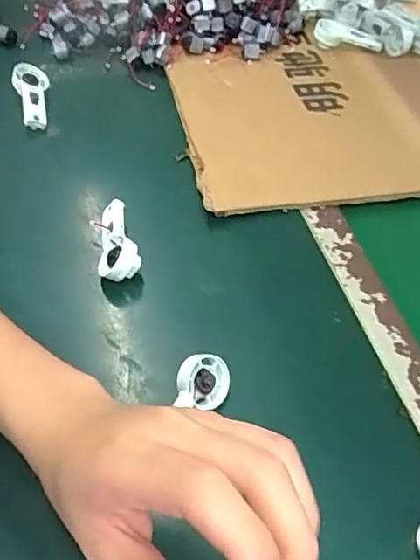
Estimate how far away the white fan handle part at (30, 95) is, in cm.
61.6
